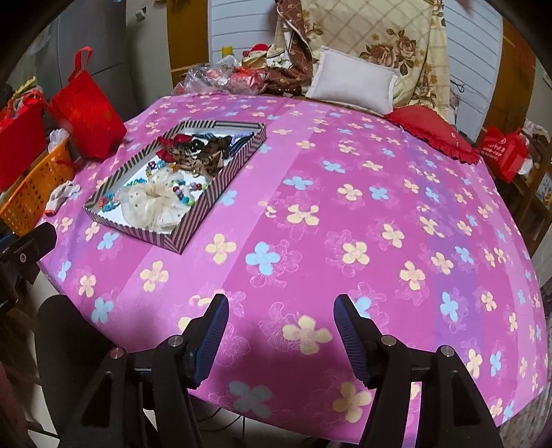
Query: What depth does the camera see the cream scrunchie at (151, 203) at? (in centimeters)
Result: 24.5 centimeters
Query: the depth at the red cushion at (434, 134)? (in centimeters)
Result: 52.1 centimeters
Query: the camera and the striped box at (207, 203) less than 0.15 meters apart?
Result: no
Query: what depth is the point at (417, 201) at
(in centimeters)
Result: 32.4 centimeters
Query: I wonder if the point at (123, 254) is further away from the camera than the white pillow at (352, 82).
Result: no
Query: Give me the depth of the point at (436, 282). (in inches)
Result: 8.8 inches
